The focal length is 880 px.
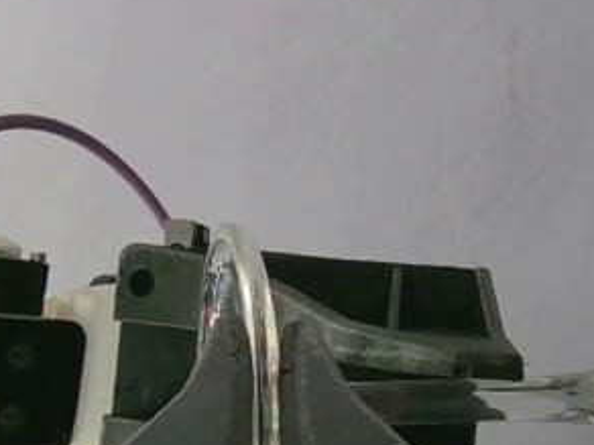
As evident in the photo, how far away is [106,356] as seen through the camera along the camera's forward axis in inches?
10.38

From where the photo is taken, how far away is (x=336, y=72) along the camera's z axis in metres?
0.91

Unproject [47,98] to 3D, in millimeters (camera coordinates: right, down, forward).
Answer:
(-255, -127, 895)

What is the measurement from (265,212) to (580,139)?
1.108 feet

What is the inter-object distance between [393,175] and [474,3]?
0.658ft

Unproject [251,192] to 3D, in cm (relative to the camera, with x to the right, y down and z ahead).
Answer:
(-4.7, -3.1, 90.4)

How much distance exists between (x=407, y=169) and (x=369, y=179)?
0.136 ft

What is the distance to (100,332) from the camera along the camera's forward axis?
10.50 inches

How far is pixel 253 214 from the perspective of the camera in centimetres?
90.3

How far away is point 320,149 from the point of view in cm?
90.9

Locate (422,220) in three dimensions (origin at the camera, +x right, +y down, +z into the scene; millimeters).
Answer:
(129, -2, 912)

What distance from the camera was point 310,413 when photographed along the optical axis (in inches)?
3.85

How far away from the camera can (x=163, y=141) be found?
900 mm

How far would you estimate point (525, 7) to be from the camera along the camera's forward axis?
3.037ft

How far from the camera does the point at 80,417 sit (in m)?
0.27

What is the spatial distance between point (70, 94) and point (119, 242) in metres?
0.16
